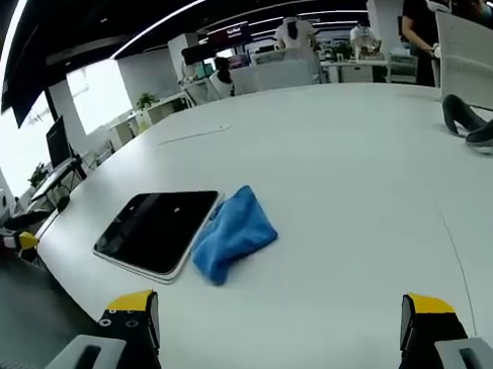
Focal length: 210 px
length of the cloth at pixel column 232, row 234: 10.3 cm
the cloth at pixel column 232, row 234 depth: 22.7 cm
